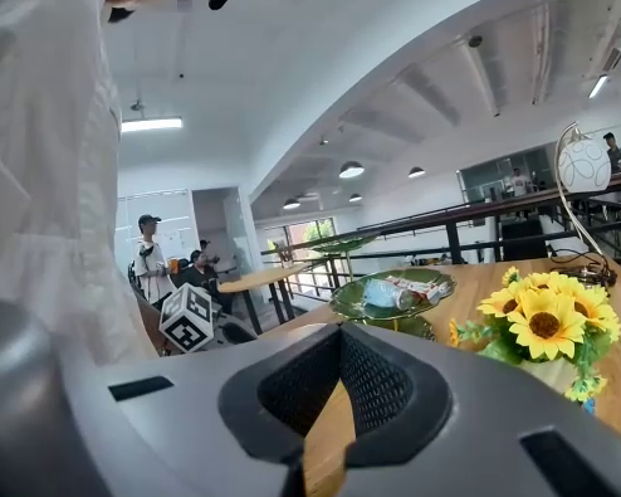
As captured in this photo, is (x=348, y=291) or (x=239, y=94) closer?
(x=348, y=291)

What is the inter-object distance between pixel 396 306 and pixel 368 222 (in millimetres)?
6827

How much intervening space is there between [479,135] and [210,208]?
22.995 ft

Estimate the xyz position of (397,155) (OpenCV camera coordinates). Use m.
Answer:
(2.760, -2.991, 5.272)

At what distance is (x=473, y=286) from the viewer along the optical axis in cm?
49.4

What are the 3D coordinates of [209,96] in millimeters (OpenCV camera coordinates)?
(-1742, -2408, 2434)

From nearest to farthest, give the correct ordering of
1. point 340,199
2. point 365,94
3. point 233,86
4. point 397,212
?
point 365,94 < point 233,86 < point 397,212 < point 340,199

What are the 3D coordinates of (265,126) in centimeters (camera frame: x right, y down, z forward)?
(-77.2, -194.4, 273.3)

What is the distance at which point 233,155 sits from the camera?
3.452 metres

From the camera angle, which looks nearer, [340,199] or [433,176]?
[433,176]

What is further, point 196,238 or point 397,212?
point 397,212

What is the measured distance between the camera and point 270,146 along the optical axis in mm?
2659

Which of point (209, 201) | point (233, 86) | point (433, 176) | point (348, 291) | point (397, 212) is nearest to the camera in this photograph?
point (348, 291)

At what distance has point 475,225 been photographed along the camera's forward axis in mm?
3928

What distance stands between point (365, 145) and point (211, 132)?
3778mm

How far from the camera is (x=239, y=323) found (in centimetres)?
38.9

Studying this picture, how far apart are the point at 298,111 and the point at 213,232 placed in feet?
10.368

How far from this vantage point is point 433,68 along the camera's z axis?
2.132 m

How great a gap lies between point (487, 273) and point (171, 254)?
3.896m

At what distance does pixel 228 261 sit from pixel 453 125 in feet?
22.604

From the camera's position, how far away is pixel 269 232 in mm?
5726

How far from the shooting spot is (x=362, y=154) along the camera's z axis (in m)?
5.046

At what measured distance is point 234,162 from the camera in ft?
11.407
